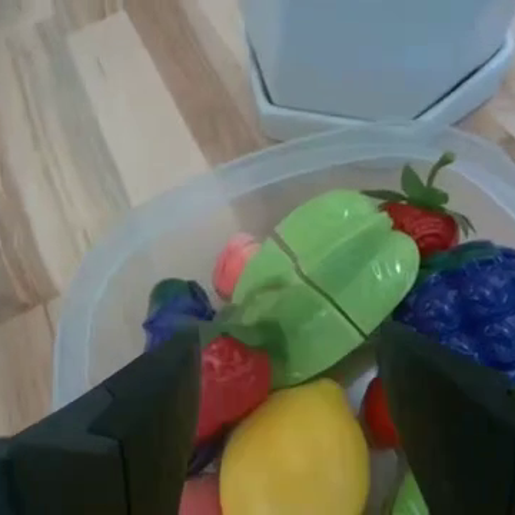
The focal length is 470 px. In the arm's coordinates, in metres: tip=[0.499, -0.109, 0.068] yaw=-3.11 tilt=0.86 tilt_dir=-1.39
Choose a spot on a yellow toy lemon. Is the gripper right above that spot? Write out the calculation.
Yellow toy lemon: at (293, 472)
Where the gripper would land: (300, 377)
Offset right in the picture ≈ -0.003 m
Offset up in the picture ≈ -0.027 m
Picture right, in the arm's axes = (cos(yaw), sin(yaw)) = (cos(-3.11), sin(-3.11)) = (-1.000, -0.032)
Picture up, in the arm's axes = (-sin(yaw), cos(yaw)) = (0.032, -1.000)
Move = offset right × picture right + offset up × picture up = -0.003 × (-1.000, -0.032) + (-0.027) × (0.032, -1.000) = (0.002, 0.027) m
New position = tip + move = (0.499, -0.109) + (0.002, 0.027) = (0.501, -0.082) m
Distance to move = √(0.002² + 0.027²) = 0.027 m
Lined up (within 0.02 m)? 0.027 ≥ 0.02, so no
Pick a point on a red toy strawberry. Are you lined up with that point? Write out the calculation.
Red toy strawberry: at (418, 212)
Where the gripper would land: (300, 377)
Offset right in the picture ≈ 0.044 m
Offset up in the picture ≈ 0.058 m
Picture right, in the arm's axes = (cos(yaw), sin(yaw)) = (cos(-3.11), sin(-3.11)) = (-1.000, -0.032)
Picture up, in the arm's axes = (-sin(yaw), cos(yaw)) = (0.032, -1.000)
Move = offset right × picture right + offset up × picture up = 0.044 × (-1.000, -0.032) + 0.058 × (0.032, -1.000) = (-0.042, -0.059) m
New position = tip + move = (0.499, -0.109) + (-0.042, -0.059) = (0.457, -0.168) m
Distance to move = √((-0.042)² + (-0.059)²) = 0.072 m
Lined up (within 0.02 m)? 0.072 ≥ 0.02, so no
